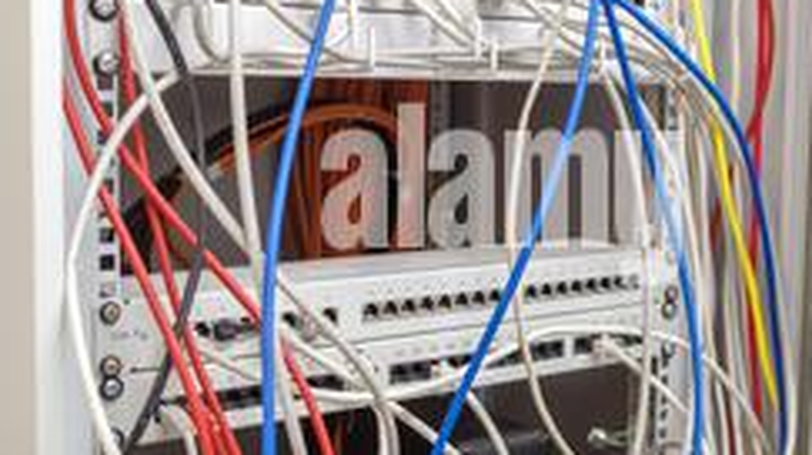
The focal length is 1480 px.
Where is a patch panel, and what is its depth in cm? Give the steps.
Pixel: (409, 322)
Edges: (101, 349), (669, 289)
Size in pixels = √((669 - 101)² + (349 - 289)²) = 571 px
True size ≈ 44.3 cm
Distance from the camera = focal length · true size / size in pixels = 1480 · 44.3 / 571 = 114.8 cm
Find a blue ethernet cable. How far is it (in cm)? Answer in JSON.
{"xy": [563, 148], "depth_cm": 104.0}
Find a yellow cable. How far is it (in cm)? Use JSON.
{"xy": [726, 199], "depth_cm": 129.4}
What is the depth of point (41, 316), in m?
0.89
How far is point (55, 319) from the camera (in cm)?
89.7
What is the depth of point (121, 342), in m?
0.98
